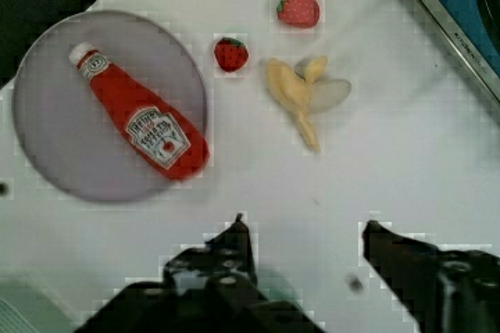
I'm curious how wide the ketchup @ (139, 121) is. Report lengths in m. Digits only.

0.056

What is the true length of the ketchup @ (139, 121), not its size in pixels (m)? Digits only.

0.204

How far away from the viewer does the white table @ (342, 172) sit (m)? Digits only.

0.558

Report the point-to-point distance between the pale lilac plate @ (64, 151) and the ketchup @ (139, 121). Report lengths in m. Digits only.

0.111

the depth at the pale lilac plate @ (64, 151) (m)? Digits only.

0.523

